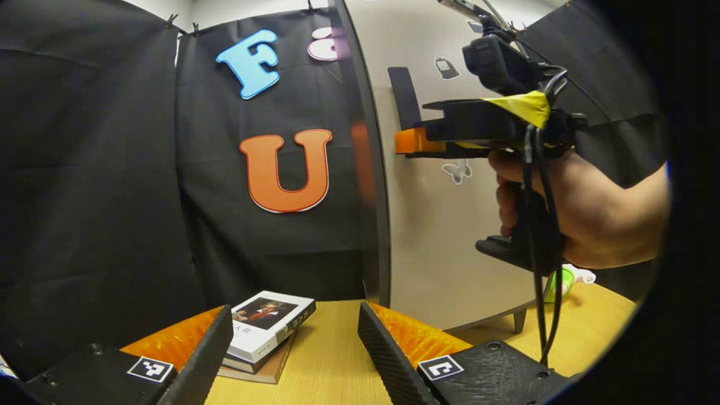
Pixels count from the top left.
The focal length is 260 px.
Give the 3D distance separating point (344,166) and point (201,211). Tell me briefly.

As the crow flies, point (344,166) to point (201,211) is 20.7 in.

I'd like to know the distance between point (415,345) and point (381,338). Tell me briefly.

The estimated distance from point (381,338) to point (415,345) is 0.8 in.

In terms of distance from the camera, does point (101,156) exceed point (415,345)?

yes

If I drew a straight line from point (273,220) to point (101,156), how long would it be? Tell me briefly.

The distance from point (273,220) to point (101,156) is 24.0 in.

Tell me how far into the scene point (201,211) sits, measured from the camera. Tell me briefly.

Point (201,211) lies at roughly 29.6 in from the camera.

